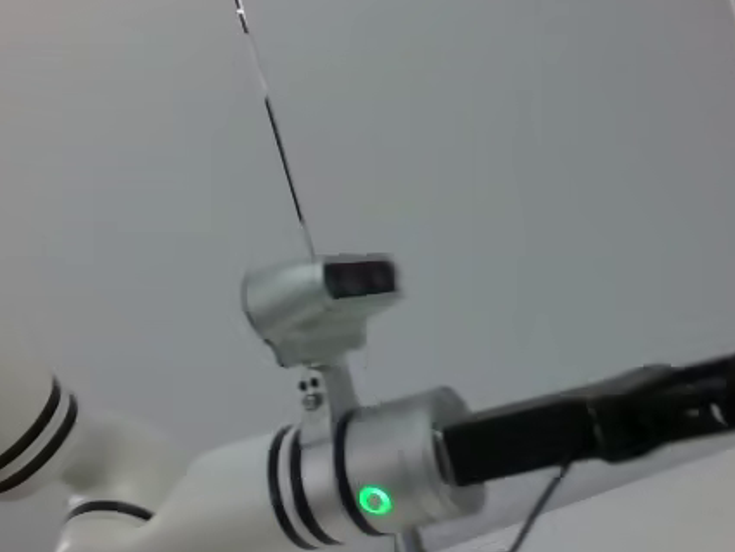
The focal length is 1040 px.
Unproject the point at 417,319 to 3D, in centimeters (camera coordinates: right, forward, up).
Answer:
(4.1, 86.3, -3.6)

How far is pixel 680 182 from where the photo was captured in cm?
89.8

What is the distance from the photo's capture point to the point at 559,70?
883 mm

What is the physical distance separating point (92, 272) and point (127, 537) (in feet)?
1.14

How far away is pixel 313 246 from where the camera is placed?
85.2 cm

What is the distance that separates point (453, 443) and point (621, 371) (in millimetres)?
458

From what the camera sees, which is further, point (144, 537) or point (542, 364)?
point (542, 364)

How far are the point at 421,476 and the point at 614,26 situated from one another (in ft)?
1.81

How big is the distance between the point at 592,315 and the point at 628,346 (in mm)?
42

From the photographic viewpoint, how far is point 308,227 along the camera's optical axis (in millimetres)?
852

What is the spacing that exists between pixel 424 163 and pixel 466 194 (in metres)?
0.04

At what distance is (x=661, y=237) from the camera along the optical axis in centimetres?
89.5

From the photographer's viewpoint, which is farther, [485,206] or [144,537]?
[485,206]

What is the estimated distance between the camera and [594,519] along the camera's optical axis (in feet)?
2.68

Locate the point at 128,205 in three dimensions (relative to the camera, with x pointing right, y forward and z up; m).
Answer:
(-0.187, 0.831, 0.056)

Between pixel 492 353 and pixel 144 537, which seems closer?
pixel 144 537

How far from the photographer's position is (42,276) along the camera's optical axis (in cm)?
82.1

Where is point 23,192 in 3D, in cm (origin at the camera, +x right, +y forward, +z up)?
(-26.5, 82.0, 6.5)

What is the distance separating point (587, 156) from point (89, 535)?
537 millimetres

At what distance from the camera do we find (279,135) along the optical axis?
2.787 feet

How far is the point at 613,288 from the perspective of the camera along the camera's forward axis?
88.8cm
